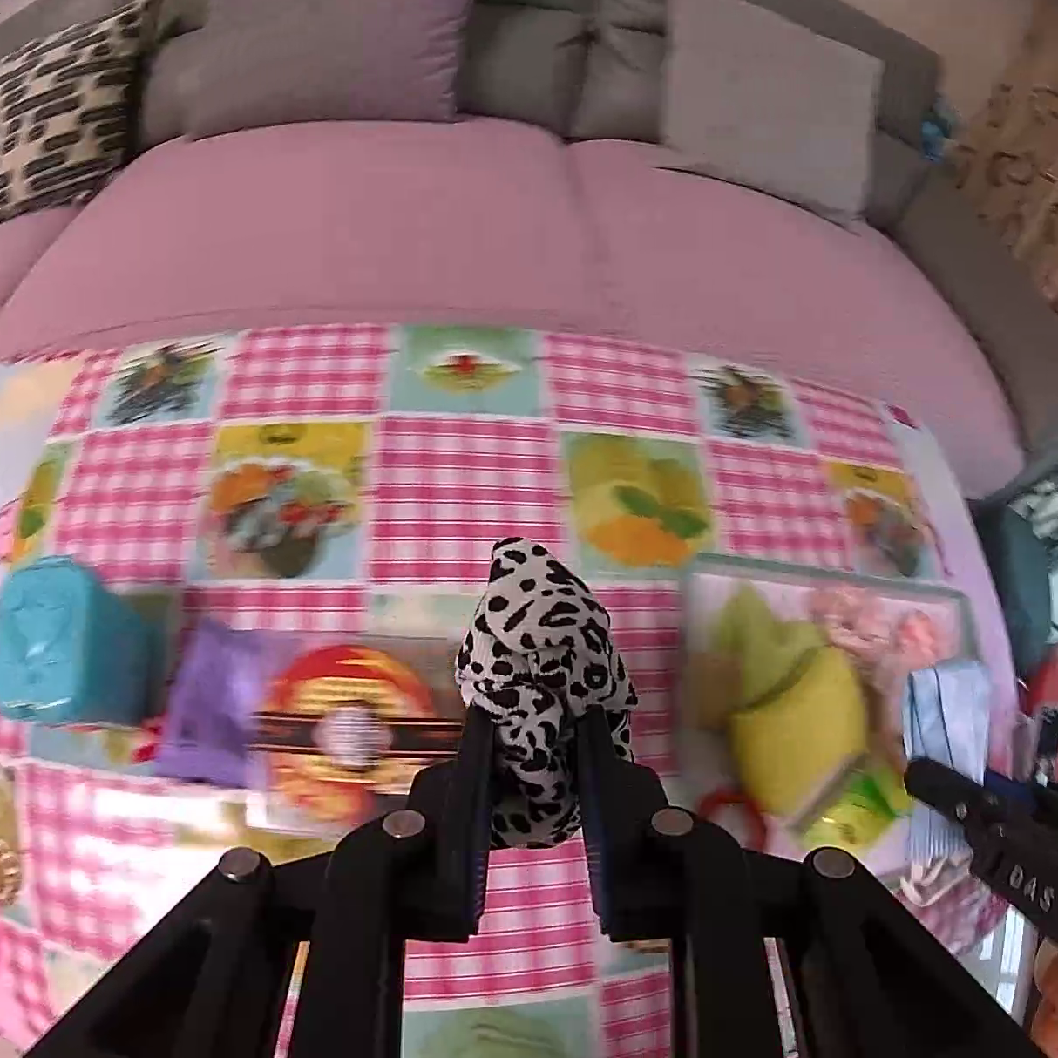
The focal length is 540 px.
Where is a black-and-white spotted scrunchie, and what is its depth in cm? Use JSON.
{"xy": [538, 656], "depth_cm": 11.7}
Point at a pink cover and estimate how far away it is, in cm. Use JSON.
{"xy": [712, 267], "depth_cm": 52.5}
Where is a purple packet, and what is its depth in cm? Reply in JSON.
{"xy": [227, 668], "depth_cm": 26.0}
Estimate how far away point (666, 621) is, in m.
0.34
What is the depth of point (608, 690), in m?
0.12
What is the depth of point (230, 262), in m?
0.40
